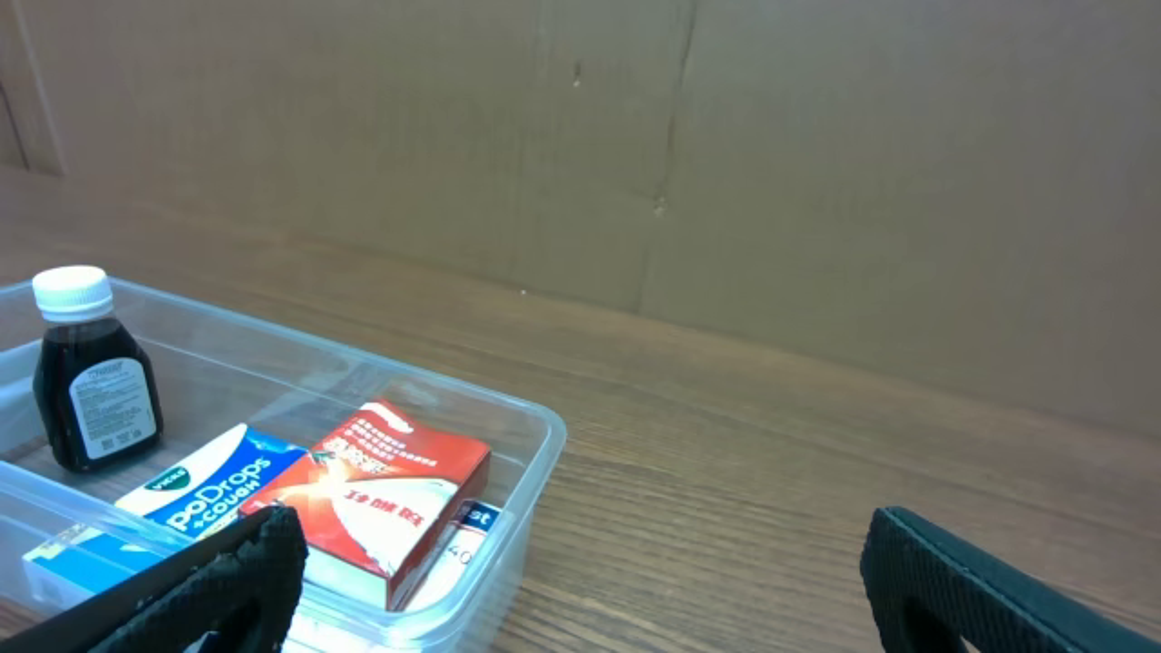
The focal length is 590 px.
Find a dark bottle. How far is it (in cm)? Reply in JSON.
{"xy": [95, 389], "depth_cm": 31.6}
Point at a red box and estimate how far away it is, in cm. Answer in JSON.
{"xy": [381, 488], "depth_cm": 25.3}
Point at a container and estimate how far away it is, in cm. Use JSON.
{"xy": [243, 370], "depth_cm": 33.7}
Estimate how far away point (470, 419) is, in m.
0.296
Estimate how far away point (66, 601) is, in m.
0.243
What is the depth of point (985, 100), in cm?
48.5
